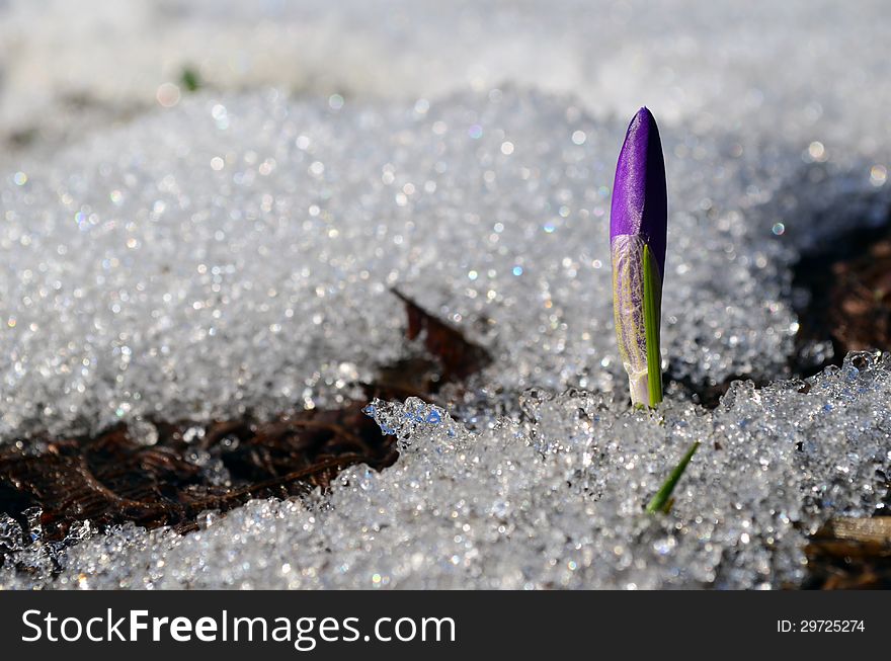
For the green grass blade at (652, 326), the width is 0.1 inches.
Physically, the purple petal at (642, 188) is about 1.0 inches in length.
Size-wise, of the crocus flower and the green grass blade at (652, 326), the bigger one is the crocus flower.
Measured in 3D, the distance from the purple petal at (642, 188) to the green grass blade at (652, 326) is 0.9 inches.
A gripper closing on the crocus flower needs an opening of about 0.3 inches.
